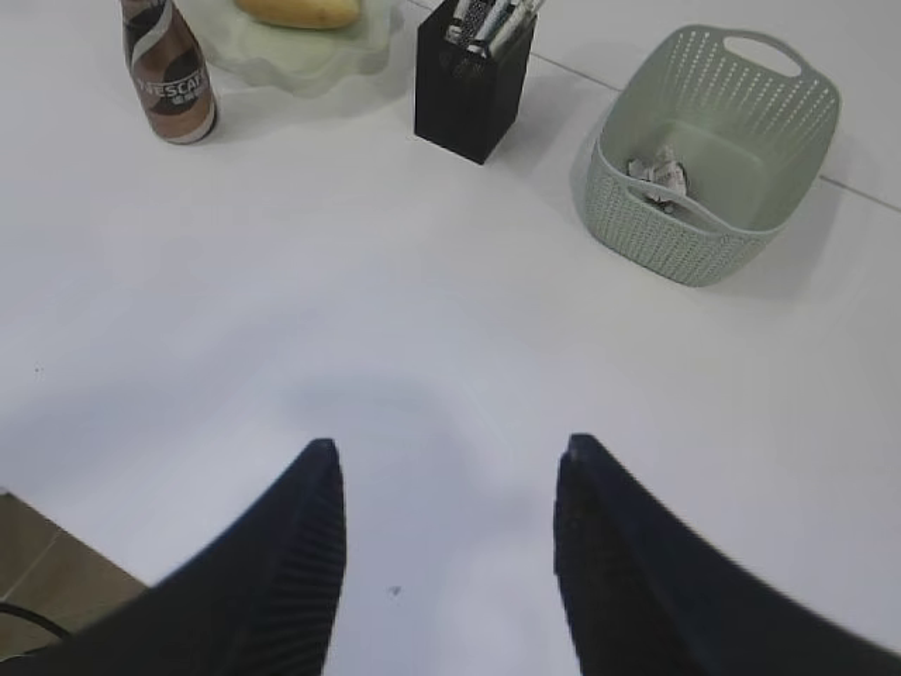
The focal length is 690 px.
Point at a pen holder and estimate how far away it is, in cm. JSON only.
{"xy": [468, 92], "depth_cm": 55.5}
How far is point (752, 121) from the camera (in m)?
0.62
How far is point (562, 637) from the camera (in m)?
0.41
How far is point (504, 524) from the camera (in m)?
0.45
